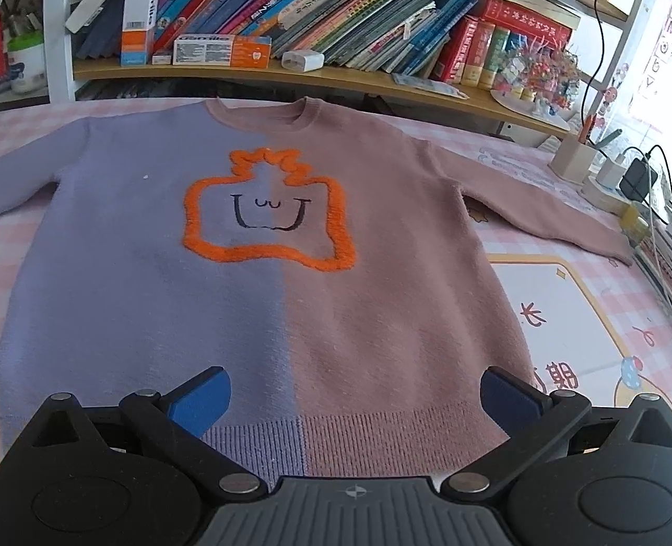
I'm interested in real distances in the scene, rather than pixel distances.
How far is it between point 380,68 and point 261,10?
0.762 ft

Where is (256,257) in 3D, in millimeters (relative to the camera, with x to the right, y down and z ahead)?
(-57, -12, 277)

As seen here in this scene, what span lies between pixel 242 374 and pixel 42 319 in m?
0.145

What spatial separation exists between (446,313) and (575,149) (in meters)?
0.460

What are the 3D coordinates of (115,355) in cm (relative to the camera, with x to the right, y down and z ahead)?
(-13.1, 4.8, 20.1)

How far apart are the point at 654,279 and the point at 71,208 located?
67.1 cm

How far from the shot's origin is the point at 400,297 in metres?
0.277

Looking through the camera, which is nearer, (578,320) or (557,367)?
(557,367)

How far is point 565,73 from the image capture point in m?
0.573

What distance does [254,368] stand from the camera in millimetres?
211

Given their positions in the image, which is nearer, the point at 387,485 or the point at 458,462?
the point at 387,485

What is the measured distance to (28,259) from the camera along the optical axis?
234 millimetres

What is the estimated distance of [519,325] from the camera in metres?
0.281

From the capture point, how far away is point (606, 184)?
511mm

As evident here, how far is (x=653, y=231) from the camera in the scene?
1.320ft

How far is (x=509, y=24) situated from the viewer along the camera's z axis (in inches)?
22.17

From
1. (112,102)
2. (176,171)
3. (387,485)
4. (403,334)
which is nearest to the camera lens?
(387,485)

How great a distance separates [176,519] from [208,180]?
33.4 centimetres

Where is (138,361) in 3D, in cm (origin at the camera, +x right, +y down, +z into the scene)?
(-11.5, 5.1, 20.2)

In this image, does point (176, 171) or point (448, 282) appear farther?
point (176, 171)

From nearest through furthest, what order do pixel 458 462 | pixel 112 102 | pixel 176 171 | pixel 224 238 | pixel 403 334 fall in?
pixel 458 462
pixel 403 334
pixel 224 238
pixel 176 171
pixel 112 102

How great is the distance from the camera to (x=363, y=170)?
1.319 feet

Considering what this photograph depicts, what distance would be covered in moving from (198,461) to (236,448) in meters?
0.131
